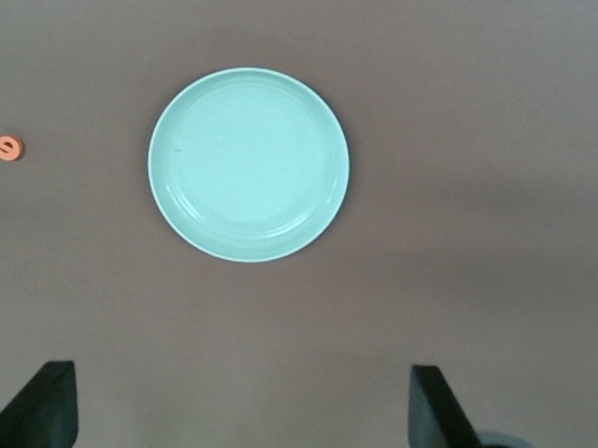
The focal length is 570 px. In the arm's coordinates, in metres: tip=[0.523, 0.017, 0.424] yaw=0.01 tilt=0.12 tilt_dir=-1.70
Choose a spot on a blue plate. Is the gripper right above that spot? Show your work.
Blue plate: at (247, 153)
Where the gripper would land: (276, 134)
Error right in the image ≈ -0.030 m
Error up in the image ≈ -0.020 m
Image right, in the arm's axes = (cos(yaw), sin(yaw)) = (cos(0.01), sin(0.01)) = (1.000, 0.010)
Image up, in the arm's axes = (-sin(yaw), cos(yaw)) = (-0.010, 1.000)
Move = error right × image right + error up × image up = -0.030 × (1.000, 0.010) + (-0.020) × (-0.010, 1.000) = (-0.030, -0.020) m
Goal = tip + move = (0.523, 0.017) + (-0.030, -0.020) = (0.493, -0.003) m
Distance to move = √((-0.030)² + (-0.020)²) = 0.036 m
Lined up (within 0.02 m)? 0.036 ≥ 0.02, so no
